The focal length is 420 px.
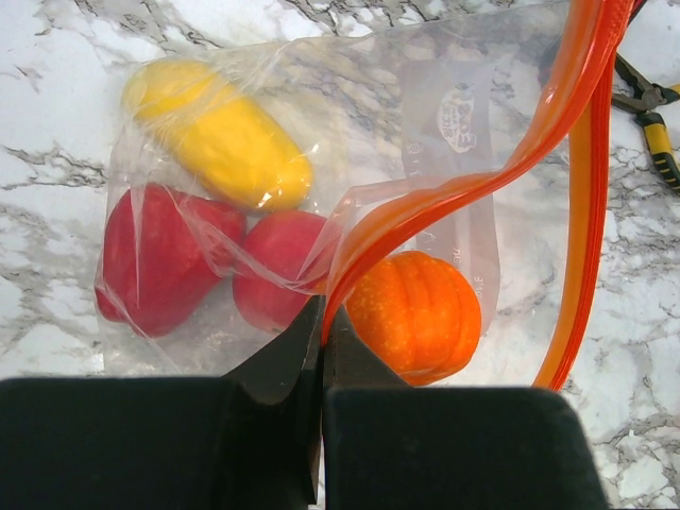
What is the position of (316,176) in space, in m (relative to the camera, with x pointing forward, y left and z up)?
(0.306, 0.020, 0.061)

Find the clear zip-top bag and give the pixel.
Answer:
(457, 106)

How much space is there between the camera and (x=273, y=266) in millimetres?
237

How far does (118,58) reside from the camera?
0.885 ft

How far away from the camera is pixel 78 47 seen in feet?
0.865

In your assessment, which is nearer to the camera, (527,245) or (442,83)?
(442,83)

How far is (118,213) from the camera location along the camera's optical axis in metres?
0.230

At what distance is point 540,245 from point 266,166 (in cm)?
24.6

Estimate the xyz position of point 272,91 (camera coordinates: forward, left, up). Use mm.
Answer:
(295, 50, 120)

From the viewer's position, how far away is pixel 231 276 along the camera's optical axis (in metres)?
0.250

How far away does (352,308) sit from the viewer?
6.44 inches

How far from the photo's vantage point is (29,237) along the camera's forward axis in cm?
26.2

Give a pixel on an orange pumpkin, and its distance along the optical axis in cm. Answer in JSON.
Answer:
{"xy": [414, 313], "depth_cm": 16.5}

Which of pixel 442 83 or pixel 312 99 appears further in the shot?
pixel 442 83

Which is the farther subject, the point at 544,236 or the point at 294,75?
the point at 544,236

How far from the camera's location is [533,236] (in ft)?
1.164

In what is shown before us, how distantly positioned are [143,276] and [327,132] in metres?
0.163

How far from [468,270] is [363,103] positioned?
155 millimetres

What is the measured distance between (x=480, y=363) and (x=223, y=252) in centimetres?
23.2
